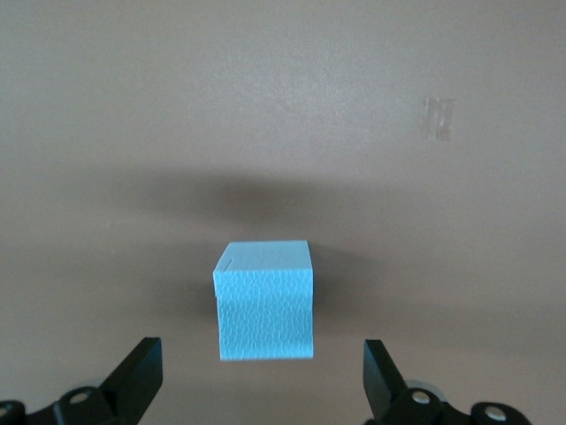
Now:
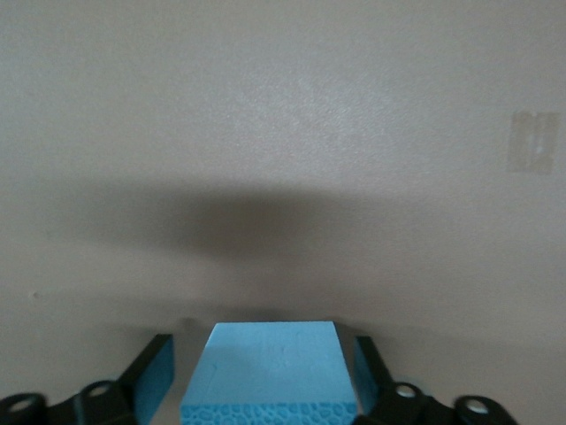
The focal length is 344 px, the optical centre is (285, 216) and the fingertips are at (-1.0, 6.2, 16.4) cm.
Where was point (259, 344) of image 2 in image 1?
[258, 251]
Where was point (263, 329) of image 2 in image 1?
[260, 244]
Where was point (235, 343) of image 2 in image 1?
[242, 251]
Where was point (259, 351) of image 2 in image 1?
[257, 255]
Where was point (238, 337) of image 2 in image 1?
[244, 249]
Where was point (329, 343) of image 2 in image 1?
[302, 250]
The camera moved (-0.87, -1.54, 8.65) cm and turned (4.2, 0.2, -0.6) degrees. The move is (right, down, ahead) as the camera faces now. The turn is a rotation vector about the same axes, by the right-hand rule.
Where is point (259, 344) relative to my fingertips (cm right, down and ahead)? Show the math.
Match in image 1: (258, 251)
Lens distortion: small
Without the rotation = (258, 251) rotated by (-4.2, -0.2, 0.6) degrees = (256, 276)
Disparity in y = 276 - 344 = -68 px
Pixels from centre = 276 - 216 = 60 px
Depth = (focal length * move down - pixels from centre * move ahead) / disparity = (344 * (-1.54) - 60 * 8.65) / (-68) = (-529.76 - 519) / (-68) = -1048.76 / (-68) = 15.4 cm
Right of the camera = (x - centre x) * depth / focal length = (259 - 285) * 15.4 / 344 = -1.2 cm
Down from the camera = (y - centre y) * depth / focal length = (344 - 216) * 15.4 / 344 = 5.7 cm
From the fingertips = (right, down, depth) - fingertips = (-1.2, 5.7, 15.4) - (-1.0, 6.2, 16.4) = (-0.2, -0.5, -1.0) cm
Would the fingertips close on that exact spot? yes
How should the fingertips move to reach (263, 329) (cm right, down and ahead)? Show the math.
Match in image 1: (260, 244)
Lens distortion: small
Without the rotation = (260, 244) rotated by (-4.2, -0.2, 0.6) degrees = (258, 269)
Disparity in y = 269 - 329 = -60 px
Pixels from centre = 269 - 216 = 53 px
Depth = (focal length * move down - pixels from centre * move ahead) / disparity = (344 * (-1.54) - 53 * 8.65) / (-60) = (-529.76 - 458.45) / (-60) = -988.21 / (-60) = 16.5 cm
Right of the camera = (x - centre x) * depth / focal length = (263 - 285) * 16.5 / 344 = -1.1 cm
Down from the camera = (y - centre y) * depth / focal length = (329 - 216) * 16.5 / 344 = 5.4 cm
From the fingertips = (right, down, depth) - fingertips = (-1.1, 5.4, 16.5) - (-1.0, 6.2, 16.4) = (-0.1, -0.8, 0.1) cm
Would the fingertips close on that exact spot? yes
